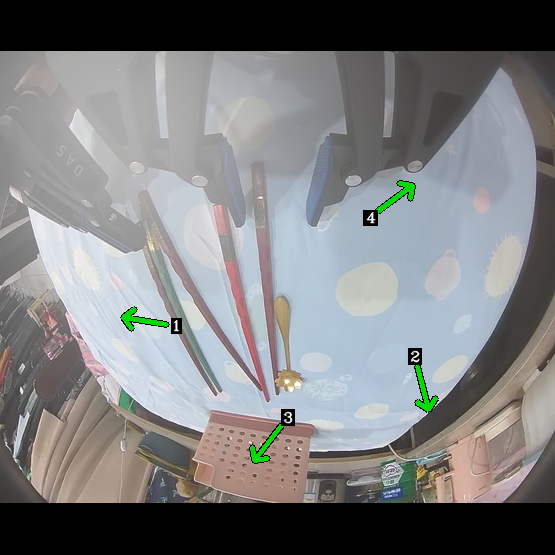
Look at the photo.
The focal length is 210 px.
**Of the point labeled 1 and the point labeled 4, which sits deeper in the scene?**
The point labeled 1.

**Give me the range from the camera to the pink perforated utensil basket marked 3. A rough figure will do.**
Approx. 9 in.

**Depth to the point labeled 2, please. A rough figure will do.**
Approx. 9 in.

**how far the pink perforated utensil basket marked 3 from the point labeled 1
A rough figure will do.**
Approx. 11 in.

